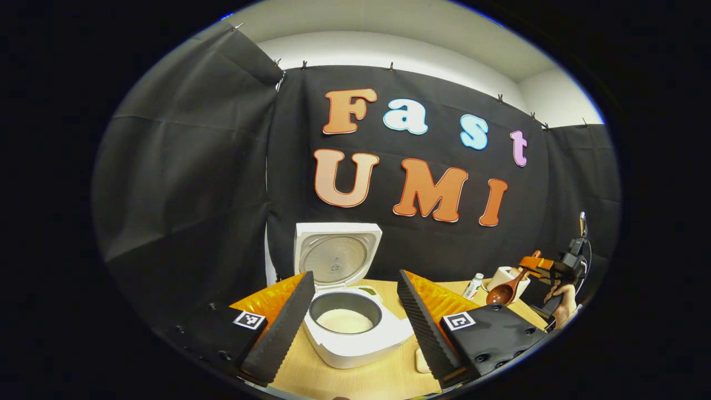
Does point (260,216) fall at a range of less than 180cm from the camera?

Yes

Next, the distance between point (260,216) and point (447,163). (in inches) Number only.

40.7

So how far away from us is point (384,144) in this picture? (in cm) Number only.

82.8

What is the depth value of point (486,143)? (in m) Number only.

0.765

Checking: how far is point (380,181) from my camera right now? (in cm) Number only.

85.2

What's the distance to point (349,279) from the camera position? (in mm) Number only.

522

